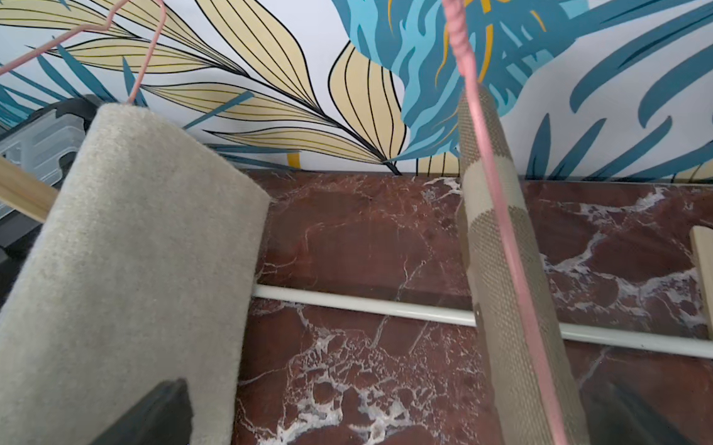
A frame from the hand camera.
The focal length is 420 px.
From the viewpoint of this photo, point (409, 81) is 0.430 m away.
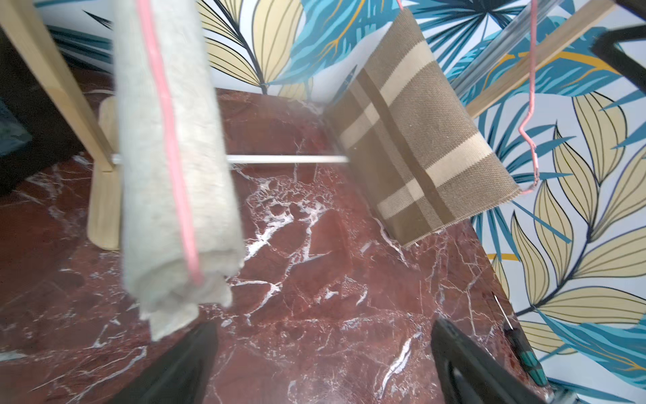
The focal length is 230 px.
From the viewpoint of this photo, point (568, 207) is 0.488 m away.
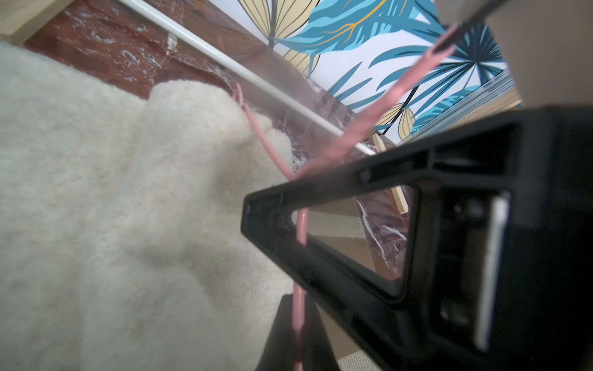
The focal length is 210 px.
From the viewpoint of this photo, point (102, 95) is 0.153 m away.
